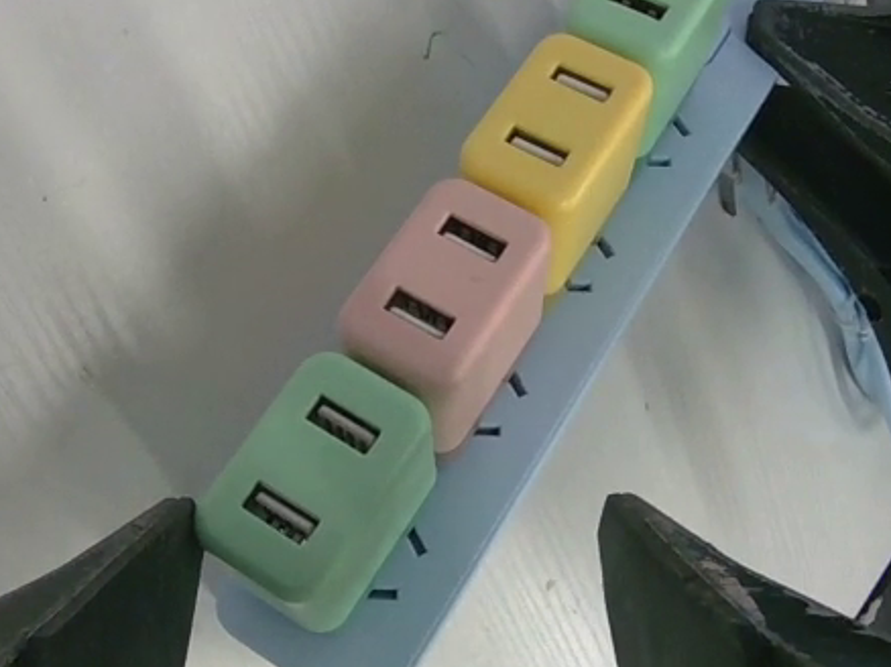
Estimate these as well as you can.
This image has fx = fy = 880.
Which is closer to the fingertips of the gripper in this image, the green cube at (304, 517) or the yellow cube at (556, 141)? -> the green cube
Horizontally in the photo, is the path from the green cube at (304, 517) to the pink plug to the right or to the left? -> right
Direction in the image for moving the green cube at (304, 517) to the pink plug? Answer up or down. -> up
